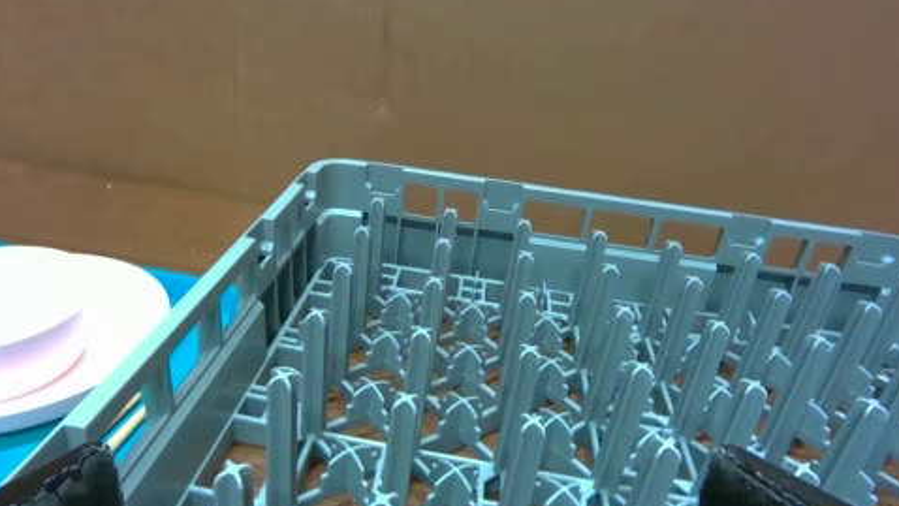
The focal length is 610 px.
Question: Could you estimate how far the grey dish rack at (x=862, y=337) is from the camera?
Answer: 38.8 centimeters

Question: Work out how far left or right the grey dish rack is from the claw.
Answer: 28.9 centimeters to the right

